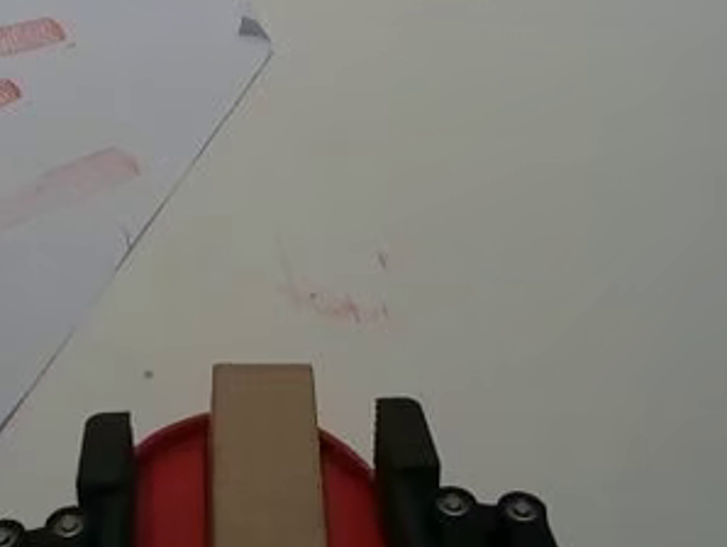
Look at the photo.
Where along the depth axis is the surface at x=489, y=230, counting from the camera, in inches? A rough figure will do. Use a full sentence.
The z-distance from the camera to the surface at x=489, y=230 is 10 inches.
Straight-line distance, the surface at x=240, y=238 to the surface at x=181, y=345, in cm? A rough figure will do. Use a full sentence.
Between the surface at x=240, y=238 and the surface at x=181, y=345, the distance is 3 centimetres.
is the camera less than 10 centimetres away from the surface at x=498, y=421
nope
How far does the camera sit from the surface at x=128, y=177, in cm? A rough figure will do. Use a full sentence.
The estimated depth of the surface at x=128, y=177 from the camera is 24 centimetres.
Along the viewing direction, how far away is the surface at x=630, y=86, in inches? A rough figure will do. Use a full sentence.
The depth of the surface at x=630, y=86 is 11 inches.
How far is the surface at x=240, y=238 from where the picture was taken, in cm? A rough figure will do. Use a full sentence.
The surface at x=240, y=238 lies at roughly 24 centimetres from the camera.
